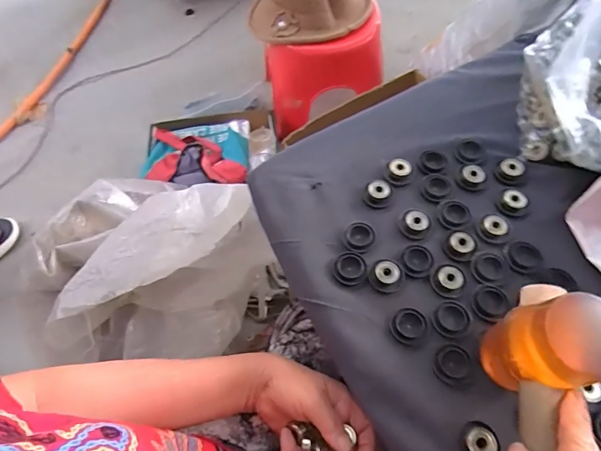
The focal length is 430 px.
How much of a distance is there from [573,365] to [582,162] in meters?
0.241

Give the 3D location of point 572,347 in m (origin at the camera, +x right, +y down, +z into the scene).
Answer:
(0.161, 0.073, 0.253)

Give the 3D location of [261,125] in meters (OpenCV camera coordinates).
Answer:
(-0.102, -0.258, 1.104)

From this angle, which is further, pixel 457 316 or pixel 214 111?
pixel 214 111

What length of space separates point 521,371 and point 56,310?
49.6cm

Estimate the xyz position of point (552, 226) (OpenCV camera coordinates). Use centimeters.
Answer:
(25.2, 0.1, 42.6)

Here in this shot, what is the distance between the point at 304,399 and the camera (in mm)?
390

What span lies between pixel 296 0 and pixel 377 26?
20.4cm

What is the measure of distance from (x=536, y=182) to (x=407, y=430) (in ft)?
0.942

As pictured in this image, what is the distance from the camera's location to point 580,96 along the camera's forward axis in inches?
16.35

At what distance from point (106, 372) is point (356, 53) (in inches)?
33.36

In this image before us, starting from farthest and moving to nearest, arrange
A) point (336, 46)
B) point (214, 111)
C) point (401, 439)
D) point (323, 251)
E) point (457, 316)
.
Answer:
point (214, 111) → point (336, 46) → point (323, 251) → point (457, 316) → point (401, 439)

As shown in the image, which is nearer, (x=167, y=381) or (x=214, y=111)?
(x=167, y=381)

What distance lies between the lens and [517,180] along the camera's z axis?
17.87 inches

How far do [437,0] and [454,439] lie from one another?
5.163ft

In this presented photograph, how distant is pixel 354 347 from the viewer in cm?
37.6

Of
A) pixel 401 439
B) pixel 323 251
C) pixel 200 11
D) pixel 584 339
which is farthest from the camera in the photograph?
pixel 200 11

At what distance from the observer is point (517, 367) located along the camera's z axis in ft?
0.953

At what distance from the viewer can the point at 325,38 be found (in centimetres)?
94.1

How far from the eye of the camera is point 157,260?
533 millimetres

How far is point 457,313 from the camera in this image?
38.2cm

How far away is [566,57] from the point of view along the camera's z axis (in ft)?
1.294

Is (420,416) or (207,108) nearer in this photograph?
(420,416)
